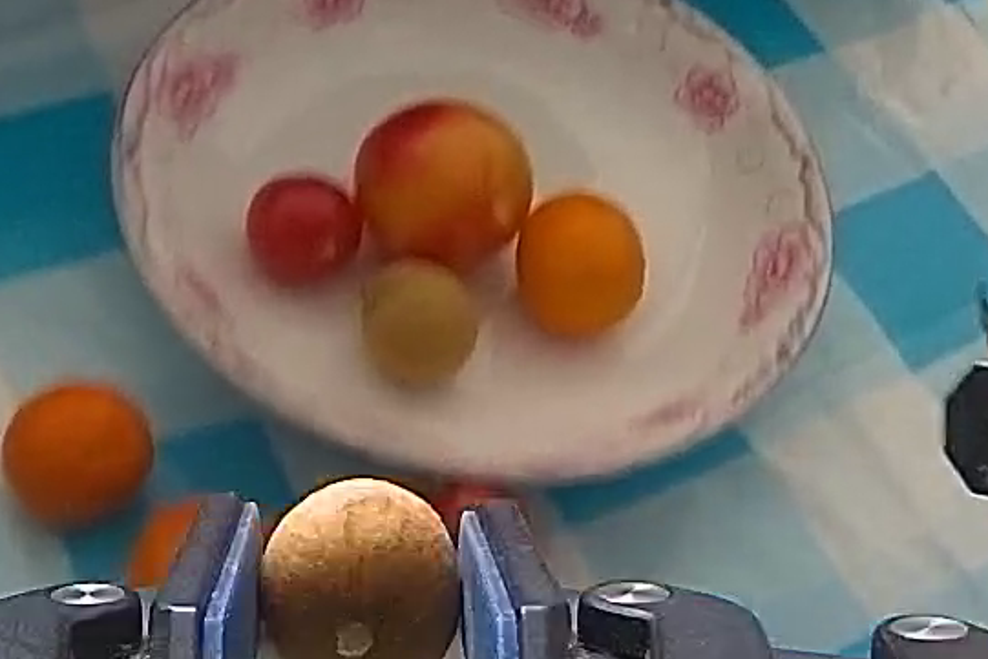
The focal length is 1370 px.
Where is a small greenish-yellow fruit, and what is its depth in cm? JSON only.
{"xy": [417, 322], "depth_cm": 31.4}
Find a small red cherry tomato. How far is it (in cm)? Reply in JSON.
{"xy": [304, 229], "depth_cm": 32.7}
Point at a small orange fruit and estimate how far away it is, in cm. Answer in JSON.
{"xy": [579, 263], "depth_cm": 32.4}
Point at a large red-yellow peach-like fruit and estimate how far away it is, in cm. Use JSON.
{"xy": [441, 183], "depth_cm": 32.4}
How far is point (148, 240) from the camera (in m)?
0.314
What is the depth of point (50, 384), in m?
0.291
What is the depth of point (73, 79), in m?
0.386
